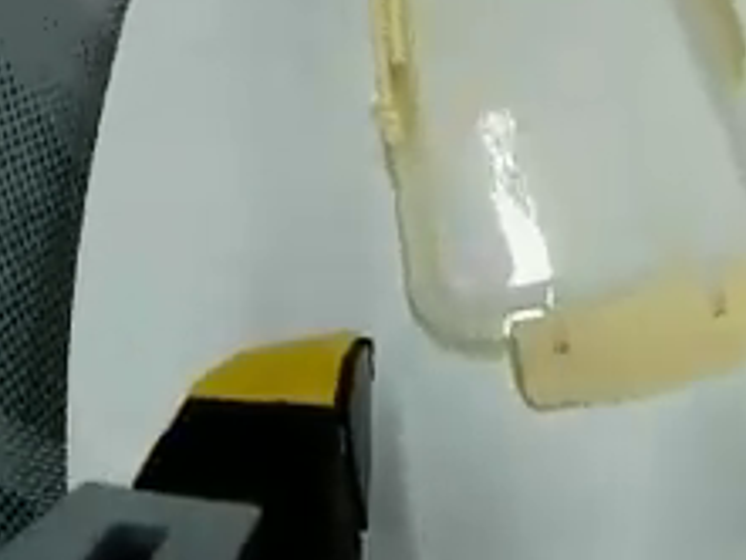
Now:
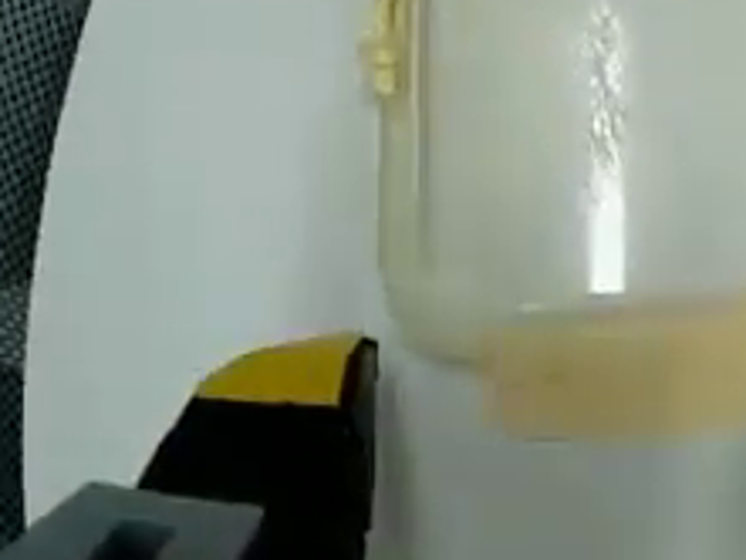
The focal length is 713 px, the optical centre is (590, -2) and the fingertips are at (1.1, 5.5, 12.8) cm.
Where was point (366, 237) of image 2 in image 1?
[392, 263]
